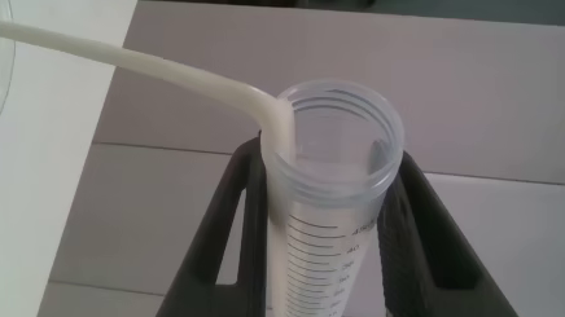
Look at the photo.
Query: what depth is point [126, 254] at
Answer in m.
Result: About 1.049 m.
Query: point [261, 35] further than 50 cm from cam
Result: Yes.
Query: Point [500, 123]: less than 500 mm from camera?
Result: No.
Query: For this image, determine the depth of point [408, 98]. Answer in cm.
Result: About 111.3 cm.
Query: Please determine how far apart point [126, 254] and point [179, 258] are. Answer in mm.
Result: About 135 mm.
